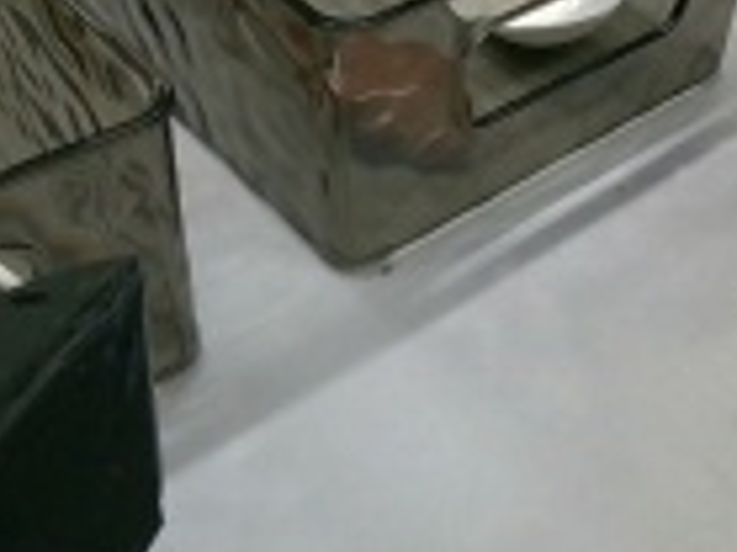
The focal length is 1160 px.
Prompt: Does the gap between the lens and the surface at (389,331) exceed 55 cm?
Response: no

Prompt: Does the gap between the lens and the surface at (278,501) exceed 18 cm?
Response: yes

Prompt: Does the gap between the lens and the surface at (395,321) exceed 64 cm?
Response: no

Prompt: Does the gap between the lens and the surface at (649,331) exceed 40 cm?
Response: no

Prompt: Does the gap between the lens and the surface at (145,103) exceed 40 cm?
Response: no

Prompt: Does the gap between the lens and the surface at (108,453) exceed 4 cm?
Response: yes

